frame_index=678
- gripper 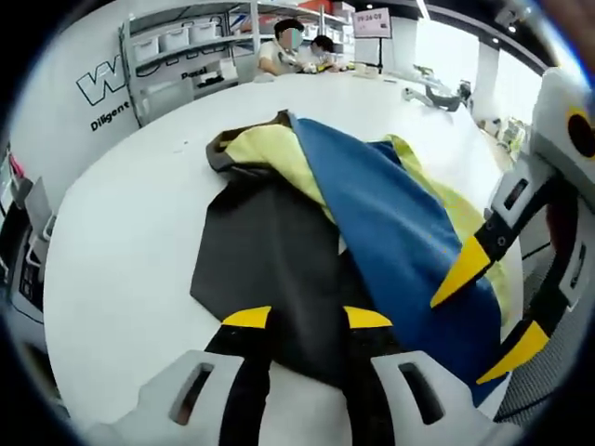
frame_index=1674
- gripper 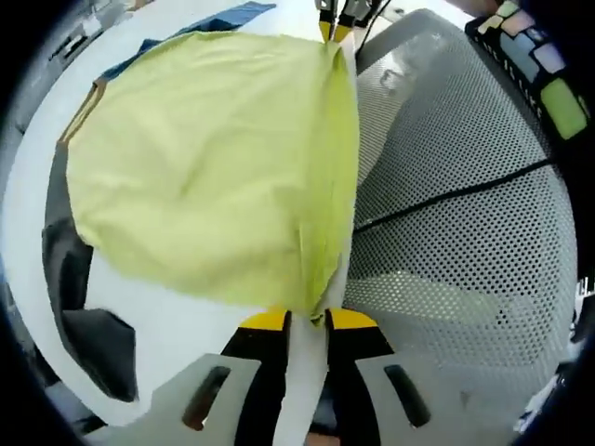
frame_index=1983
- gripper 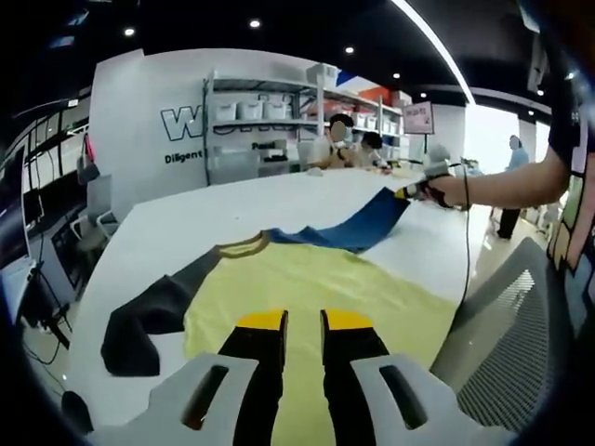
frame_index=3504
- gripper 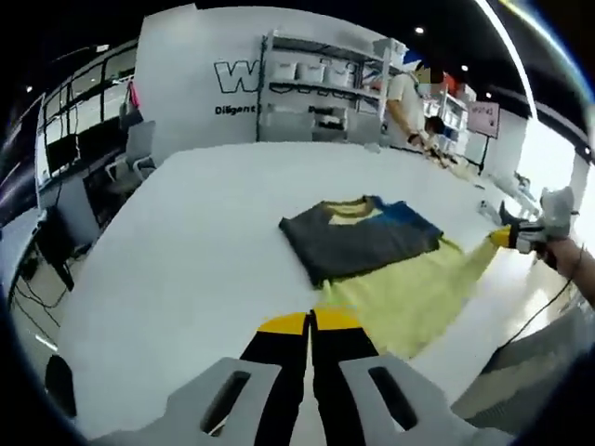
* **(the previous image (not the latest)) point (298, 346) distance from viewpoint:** 0.210 m
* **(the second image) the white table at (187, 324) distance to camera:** 0.113 m
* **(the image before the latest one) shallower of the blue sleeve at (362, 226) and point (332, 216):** The blue sleeve at (362, 226)
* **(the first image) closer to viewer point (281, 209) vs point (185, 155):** Point (281, 209)
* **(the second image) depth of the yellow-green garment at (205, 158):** 0.141 m
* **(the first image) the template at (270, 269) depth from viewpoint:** 0.139 m
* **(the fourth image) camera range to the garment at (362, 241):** 0.338 m
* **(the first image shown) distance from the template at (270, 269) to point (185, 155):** 0.286 m
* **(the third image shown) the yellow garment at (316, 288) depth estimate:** 0.311 m
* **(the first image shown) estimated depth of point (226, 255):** 0.154 m
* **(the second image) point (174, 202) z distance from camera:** 0.129 m
